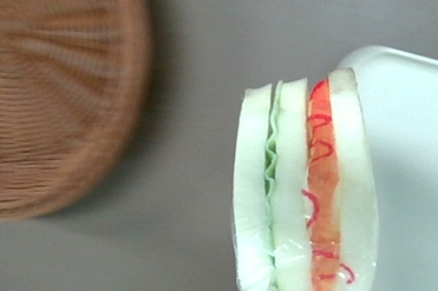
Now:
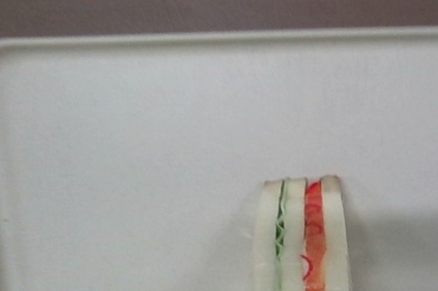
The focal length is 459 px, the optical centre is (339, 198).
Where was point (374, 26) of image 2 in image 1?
out of view
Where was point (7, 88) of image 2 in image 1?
[370, 81]
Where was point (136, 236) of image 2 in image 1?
[416, 209]
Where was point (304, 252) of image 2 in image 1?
moved
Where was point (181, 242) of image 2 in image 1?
out of view
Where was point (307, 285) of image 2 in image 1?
moved
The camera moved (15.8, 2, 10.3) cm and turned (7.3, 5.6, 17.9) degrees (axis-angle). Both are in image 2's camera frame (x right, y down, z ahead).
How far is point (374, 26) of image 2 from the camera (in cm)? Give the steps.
Same point in image 1: out of view, so can't triangulate
Estimated depth ≈ 27.0 cm
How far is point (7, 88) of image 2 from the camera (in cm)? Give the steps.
Same point in image 1: (370, 81)
Lens distortion: small
Without the rotation = (370, 81) rotated by (-7.3, -5.6, -17.9) degrees = (298, 144)
Disparity in x = 298 - 7 = 291 px
Pixels from centre = 298 - 339 = -41 px
Depth = (focal length * move right - pixels from centre * move ahead) / disparity = (459 * 15.8 - (-41) * 10.3) / 291 = (7252.2 - (-422.3)) / 291 = 7674.5 / 291 = 26.4 cm
